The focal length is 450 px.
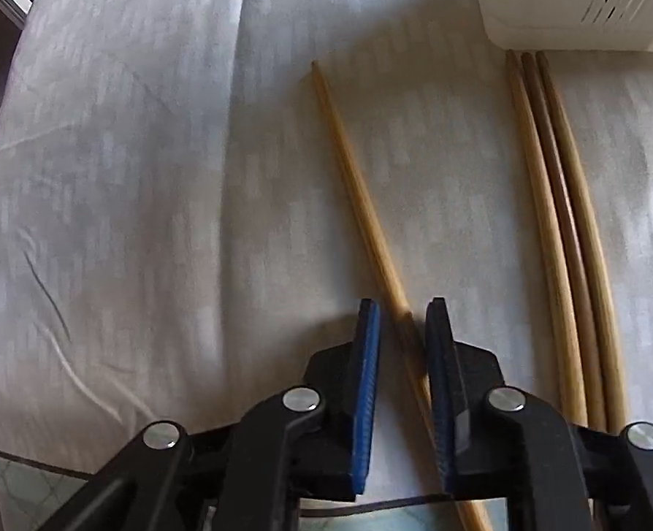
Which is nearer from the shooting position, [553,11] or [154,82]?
[553,11]

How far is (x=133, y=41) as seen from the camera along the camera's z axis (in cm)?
16.5

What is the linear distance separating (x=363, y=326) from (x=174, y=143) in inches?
3.79

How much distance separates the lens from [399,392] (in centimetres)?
12.8

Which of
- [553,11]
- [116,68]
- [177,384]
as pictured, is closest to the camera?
[553,11]

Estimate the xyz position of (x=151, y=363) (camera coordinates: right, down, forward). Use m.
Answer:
(-0.060, 0.034, 0.143)

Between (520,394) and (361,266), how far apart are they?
0.067m

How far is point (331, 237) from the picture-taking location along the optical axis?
0.138 metres

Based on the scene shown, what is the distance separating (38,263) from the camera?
157 millimetres

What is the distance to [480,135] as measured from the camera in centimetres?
13.4

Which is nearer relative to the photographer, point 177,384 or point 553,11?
point 553,11

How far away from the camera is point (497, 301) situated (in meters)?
0.126

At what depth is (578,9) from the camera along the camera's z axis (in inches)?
4.17

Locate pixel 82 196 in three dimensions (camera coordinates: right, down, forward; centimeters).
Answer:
(-9.7, -2.3, 15.7)

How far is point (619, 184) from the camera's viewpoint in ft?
0.404

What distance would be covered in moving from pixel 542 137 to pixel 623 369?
0.080 metres

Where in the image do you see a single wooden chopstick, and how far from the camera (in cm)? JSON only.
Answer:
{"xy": [361, 194], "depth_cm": 13.7}

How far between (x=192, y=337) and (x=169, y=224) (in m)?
0.039
